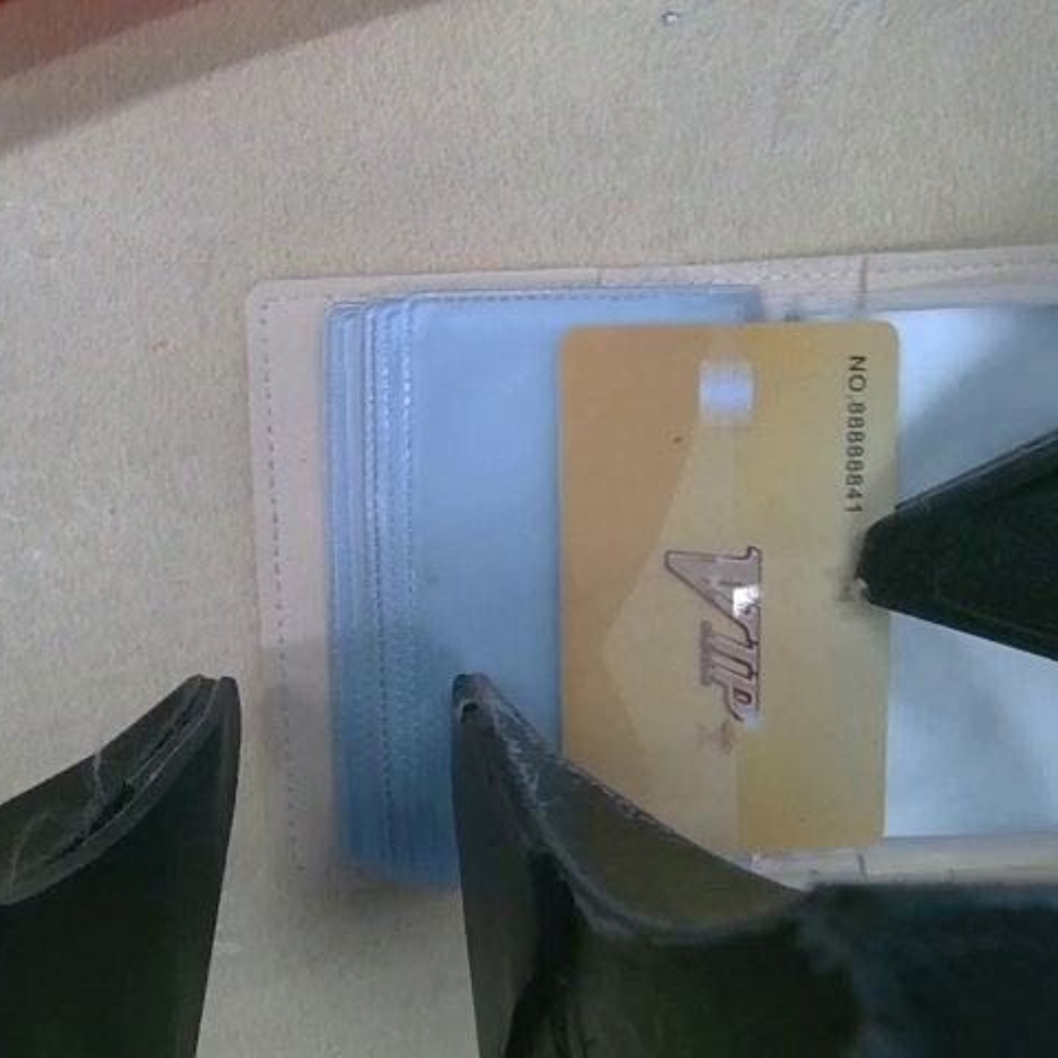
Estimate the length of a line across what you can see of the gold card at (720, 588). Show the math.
Physical span ≈ 4.7 cm
Edges: (563, 588), (854, 588)
Apparent span = 854 - 563 = 291 px
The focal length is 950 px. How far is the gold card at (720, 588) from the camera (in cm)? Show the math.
Depth = focal length * physical span / apparent span = 950 * 4.7 / 291 = 15.3 cm
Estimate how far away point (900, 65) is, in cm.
15.5
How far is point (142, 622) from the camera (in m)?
0.166
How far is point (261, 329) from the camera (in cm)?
16.0
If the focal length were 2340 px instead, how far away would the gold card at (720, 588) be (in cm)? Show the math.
Depth = focal length * physical span / apparent span = 2340 * 4.7 / 291 = 37.8 cm
